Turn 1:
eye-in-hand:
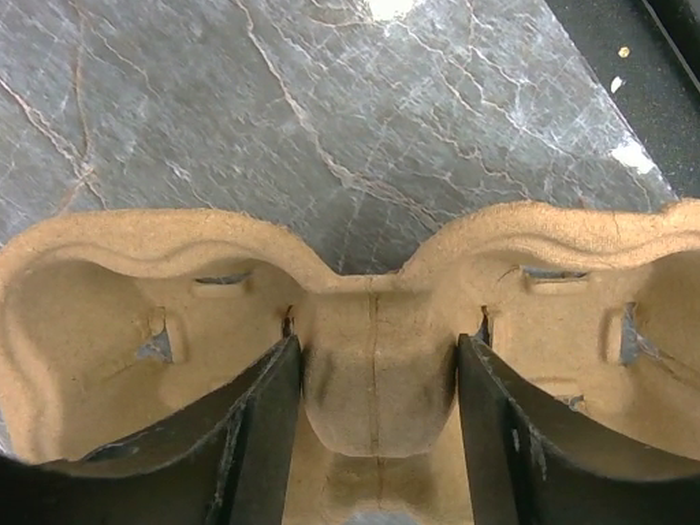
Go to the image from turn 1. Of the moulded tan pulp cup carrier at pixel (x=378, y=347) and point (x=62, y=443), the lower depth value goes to the moulded tan pulp cup carrier at pixel (x=378, y=347).
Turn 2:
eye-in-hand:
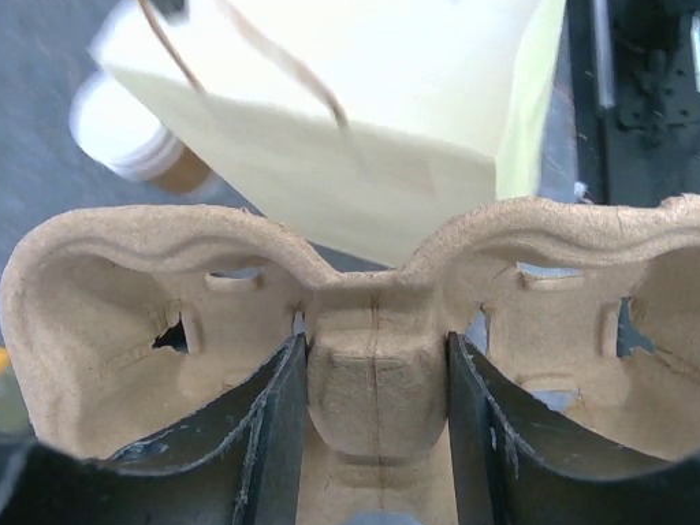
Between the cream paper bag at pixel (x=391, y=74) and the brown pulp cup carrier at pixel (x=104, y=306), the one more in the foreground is the brown pulp cup carrier.
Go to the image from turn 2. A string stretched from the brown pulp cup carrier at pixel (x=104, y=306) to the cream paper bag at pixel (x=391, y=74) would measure 14.8 cm.
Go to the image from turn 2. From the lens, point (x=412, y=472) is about 15.2 cm away.
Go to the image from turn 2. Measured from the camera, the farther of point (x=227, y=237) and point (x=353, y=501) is point (x=353, y=501).
